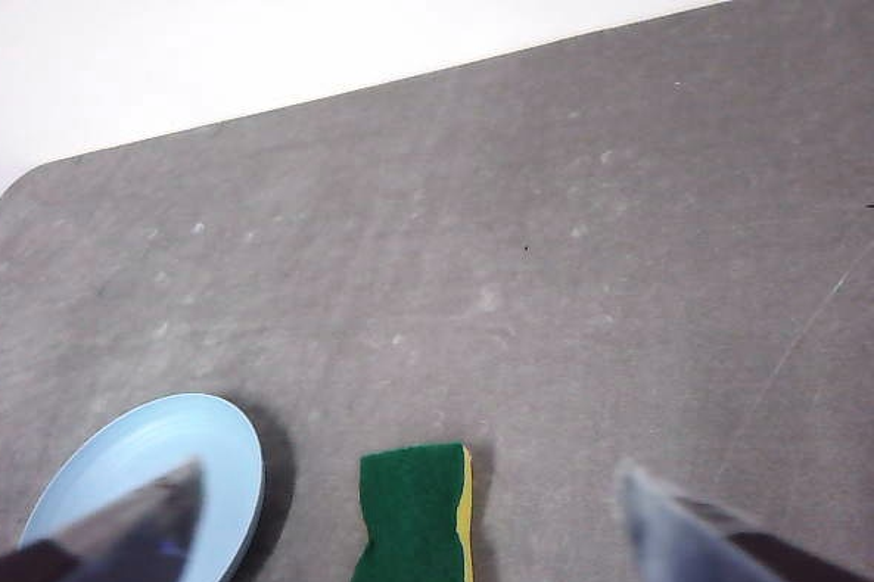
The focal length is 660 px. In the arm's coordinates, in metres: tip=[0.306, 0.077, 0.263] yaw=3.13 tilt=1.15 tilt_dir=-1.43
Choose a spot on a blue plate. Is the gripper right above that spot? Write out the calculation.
Blue plate: pixel (171, 430)
Spot straight below the gripper: below the image
Offset right in the image: about -0.278 m
Offset up in the image: about 0.243 m
Image right, in the arm's axes = (cos(yaw), sin(yaw)) = (cos(3.13), sin(3.13)) = (-1.000, 0.012)
Image up, in the arm's axes = (-sin(yaw), cos(yaw)) = (-0.012, -1.000)
Move = offset right * image right + offset up * image up = -0.278 * (-1.000, 0.012) + 0.243 * (-0.012, -1.000) = (0.275, -0.246) m
New position = tip + move = (0.306, 0.077) + (0.275, -0.246) = (0.581, -0.169) m
Length of the move = sqrt(0.275^2 + (-0.246)^2) = 0.369 m
Lined up (within 0.02 m)? 0.369 >= 0.02, so no
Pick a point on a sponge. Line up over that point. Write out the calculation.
Sponge: pixel (413, 575)
Spot straight below the gripper: below the image
Offset right in the image: about -0.070 m
Offset up in the image: about 0.085 m
Image right, in the arm's axes = (cos(yaw), sin(yaw)) = (cos(3.13), sin(3.13)) = (-1.000, 0.012)
Image up, in the arm's axes = (-sin(yaw), cos(yaw)) = (-0.012, -1.000)
Move = offset right * image right + offset up * image up = -0.070 * (-1.000, 0.012) + 0.085 * (-0.012, -1.000) = (0.069, -0.086) m
New position = tip + move = (0.306, 0.077) + (0.069, -0.086) = (0.375, -0.009) m
Length of the move = sqrt(0.069^2 + (-0.086)^2) = 0.110 m
Already lined up (within 0.02 m)? 0.110 >= 0.02, so no
